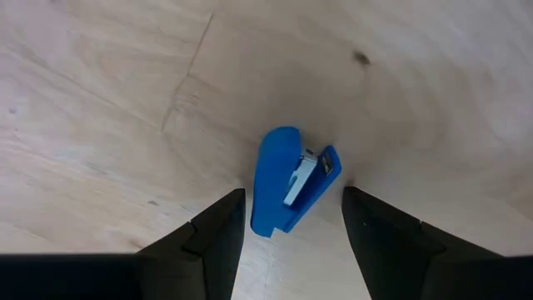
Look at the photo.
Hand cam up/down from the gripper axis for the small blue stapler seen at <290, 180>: up
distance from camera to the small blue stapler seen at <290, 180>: 3.5 inches
